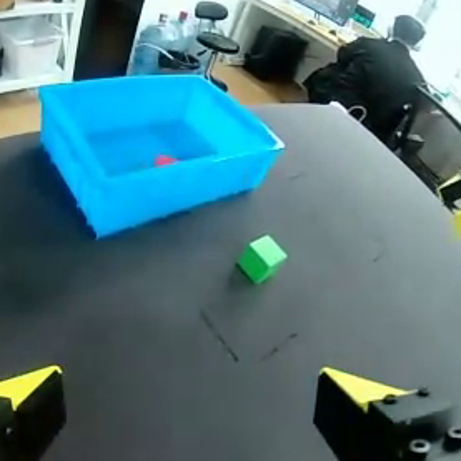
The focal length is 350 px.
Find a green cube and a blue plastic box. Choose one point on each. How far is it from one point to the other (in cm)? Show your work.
Green cube: pixel (263, 255), depth ≈ 31.4 cm
Blue plastic box: pixel (145, 147), depth ≈ 41.0 cm
Offset across the image ≈ 17.5 cm
Depth offset = 41.0 - 31.4 = 9.6 cm
Total distance = √(offset across the image² + depth offset²) = √(17.5² + 9.6²) = 20.0 cm
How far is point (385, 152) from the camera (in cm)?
69.4
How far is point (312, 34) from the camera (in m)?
2.02
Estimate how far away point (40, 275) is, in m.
0.27
